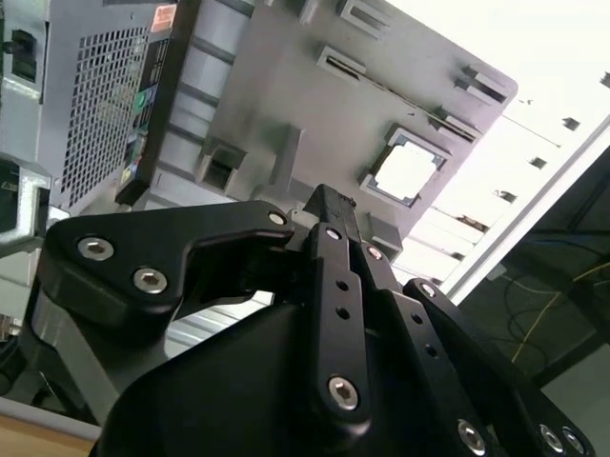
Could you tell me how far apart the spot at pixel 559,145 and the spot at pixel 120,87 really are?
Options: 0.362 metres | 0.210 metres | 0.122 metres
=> 0.362 metres
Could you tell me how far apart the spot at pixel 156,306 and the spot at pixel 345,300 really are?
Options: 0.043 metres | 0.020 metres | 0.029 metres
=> 0.043 metres
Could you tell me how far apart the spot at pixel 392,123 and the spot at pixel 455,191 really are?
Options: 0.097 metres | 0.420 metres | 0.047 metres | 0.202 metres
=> 0.097 metres
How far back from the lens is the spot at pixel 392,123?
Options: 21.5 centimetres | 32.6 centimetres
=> 32.6 centimetres
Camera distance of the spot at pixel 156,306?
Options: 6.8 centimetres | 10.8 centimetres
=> 6.8 centimetres
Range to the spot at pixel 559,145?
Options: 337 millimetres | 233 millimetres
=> 337 millimetres
